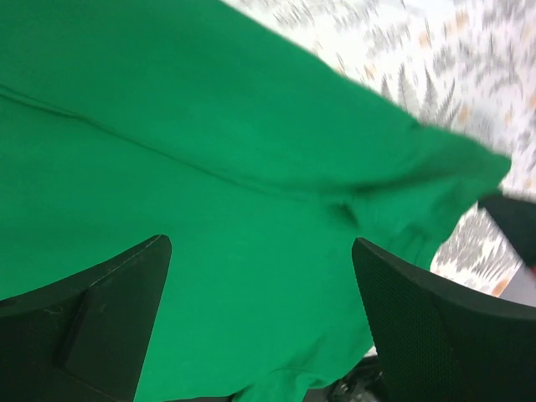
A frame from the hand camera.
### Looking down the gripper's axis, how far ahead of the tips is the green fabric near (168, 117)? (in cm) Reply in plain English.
Close to 10.1 centimeters.

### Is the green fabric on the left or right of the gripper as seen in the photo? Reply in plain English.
My answer: left.

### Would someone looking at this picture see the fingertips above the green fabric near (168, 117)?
No.

